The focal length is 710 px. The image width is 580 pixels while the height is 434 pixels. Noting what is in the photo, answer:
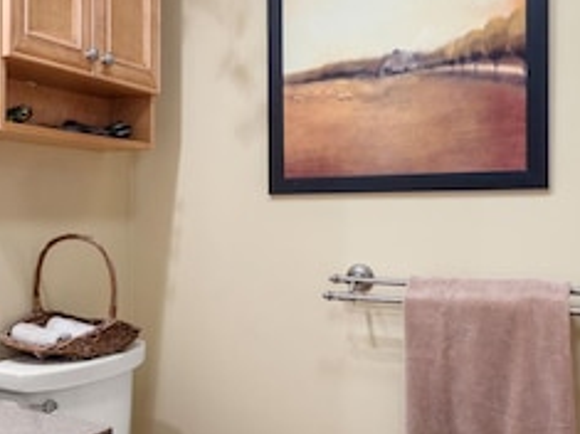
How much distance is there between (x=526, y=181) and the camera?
1.82 metres

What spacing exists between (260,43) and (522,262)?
3.00 ft

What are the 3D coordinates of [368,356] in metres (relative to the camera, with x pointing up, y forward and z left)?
(-0.38, 1.96, -0.20)

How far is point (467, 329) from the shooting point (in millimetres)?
1764

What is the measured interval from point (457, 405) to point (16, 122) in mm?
1253

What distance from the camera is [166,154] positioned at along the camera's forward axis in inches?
86.7

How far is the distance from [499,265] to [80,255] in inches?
44.5

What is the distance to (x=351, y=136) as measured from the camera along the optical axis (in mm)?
1972

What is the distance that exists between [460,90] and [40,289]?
1.20 m

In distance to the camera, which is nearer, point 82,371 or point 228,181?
point 82,371

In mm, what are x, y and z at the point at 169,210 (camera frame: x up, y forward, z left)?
(18, 2202, 391)

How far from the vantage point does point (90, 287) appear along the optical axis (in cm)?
206

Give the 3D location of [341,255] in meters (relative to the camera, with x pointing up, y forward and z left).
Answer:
(-0.11, 2.00, -0.13)

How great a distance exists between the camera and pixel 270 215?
2.07m

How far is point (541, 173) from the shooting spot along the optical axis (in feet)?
5.95

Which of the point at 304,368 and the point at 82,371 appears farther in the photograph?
the point at 304,368

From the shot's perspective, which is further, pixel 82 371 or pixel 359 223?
pixel 359 223

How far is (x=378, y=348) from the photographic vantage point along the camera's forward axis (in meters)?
1.95

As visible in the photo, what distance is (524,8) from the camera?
183 centimetres

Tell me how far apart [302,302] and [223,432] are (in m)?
0.48

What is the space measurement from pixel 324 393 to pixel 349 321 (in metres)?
0.22
